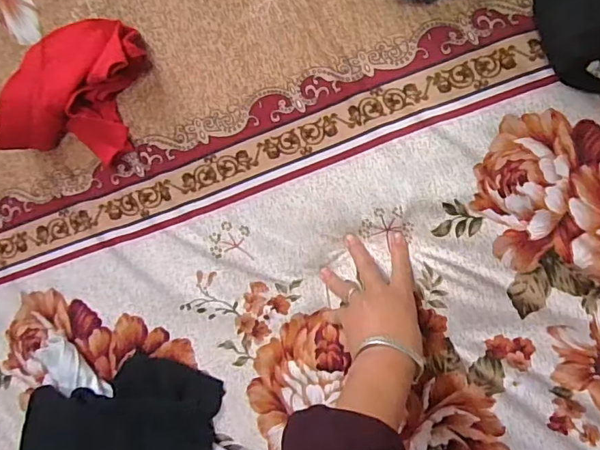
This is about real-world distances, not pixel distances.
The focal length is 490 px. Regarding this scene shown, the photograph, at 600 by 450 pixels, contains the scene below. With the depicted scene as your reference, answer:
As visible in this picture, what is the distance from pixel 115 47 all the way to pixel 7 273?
30.2cm

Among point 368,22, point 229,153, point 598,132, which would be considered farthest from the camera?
point 229,153

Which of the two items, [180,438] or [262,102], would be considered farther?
[180,438]

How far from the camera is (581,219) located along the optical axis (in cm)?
46.4

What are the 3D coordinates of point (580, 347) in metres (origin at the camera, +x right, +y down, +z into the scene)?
(0.279, 0.122, 0.472)

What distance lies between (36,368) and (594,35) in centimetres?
70.5

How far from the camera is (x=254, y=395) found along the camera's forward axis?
1.875 feet

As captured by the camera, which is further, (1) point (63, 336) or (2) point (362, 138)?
(1) point (63, 336)

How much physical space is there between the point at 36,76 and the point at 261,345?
372 millimetres

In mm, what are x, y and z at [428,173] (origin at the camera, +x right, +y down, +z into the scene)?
(135, -55, 502)

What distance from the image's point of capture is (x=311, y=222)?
54.8 centimetres

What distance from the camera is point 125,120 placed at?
56.4 cm

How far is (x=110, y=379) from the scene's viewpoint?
1.974 ft

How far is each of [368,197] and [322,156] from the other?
0.067m

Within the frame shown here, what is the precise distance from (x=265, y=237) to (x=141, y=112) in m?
0.195

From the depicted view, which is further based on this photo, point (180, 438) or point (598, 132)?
point (180, 438)

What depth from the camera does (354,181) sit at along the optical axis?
52.8 cm

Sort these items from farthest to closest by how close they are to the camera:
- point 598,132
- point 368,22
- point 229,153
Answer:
point 229,153 → point 368,22 → point 598,132

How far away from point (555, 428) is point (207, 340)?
0.374 meters

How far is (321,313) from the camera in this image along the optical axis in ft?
1.855

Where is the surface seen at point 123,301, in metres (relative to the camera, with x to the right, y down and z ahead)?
(-0.196, 0.084, 0.595)

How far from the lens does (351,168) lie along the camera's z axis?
526 mm

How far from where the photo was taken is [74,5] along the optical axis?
57.4 centimetres
